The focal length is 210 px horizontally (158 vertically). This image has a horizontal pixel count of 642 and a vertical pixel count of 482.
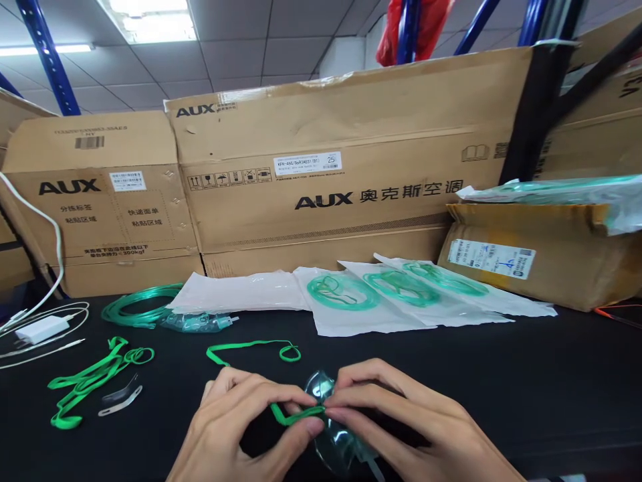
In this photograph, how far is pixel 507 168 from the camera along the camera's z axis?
1.997ft

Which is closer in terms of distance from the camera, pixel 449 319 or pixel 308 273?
pixel 449 319

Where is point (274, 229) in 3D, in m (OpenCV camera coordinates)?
(-0.107, -0.035, 0.474)

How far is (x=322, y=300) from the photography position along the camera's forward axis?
409 mm

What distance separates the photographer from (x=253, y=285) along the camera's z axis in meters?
0.439

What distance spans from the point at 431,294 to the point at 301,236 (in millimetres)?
289

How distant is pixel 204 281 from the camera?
44.6cm

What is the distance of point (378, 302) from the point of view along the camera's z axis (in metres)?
0.435

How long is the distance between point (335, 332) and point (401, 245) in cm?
37.1

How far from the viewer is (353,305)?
0.409 metres

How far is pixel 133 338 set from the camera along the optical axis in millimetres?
275

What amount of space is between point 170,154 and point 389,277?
58.3cm

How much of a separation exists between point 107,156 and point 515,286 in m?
0.873

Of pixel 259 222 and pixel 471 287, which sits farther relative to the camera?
pixel 471 287

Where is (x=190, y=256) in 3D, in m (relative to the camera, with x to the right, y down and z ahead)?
(-0.309, 0.050, 0.444)

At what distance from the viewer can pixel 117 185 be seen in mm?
344

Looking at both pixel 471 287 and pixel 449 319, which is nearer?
pixel 449 319

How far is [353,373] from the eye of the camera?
7.79 inches

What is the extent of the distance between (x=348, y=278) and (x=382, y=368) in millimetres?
308

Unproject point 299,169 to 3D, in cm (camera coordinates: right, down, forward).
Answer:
(-4.9, -20.2, 45.5)

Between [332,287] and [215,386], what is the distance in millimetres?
316
